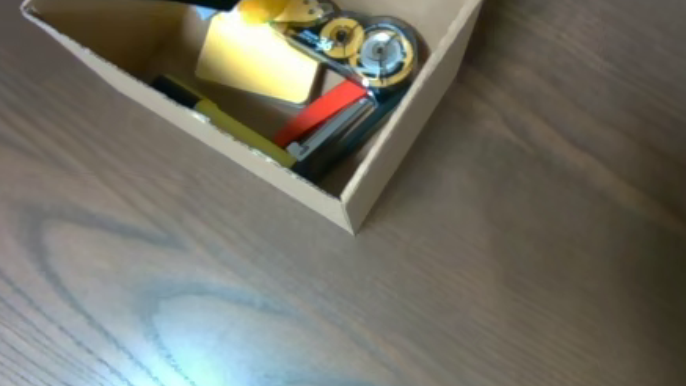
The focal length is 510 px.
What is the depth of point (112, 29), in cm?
29.7
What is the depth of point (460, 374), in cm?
33.1
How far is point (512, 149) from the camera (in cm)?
35.1
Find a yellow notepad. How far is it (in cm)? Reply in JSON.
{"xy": [248, 58], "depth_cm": 33.7}
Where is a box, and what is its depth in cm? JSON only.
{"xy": [134, 38], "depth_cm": 31.9}
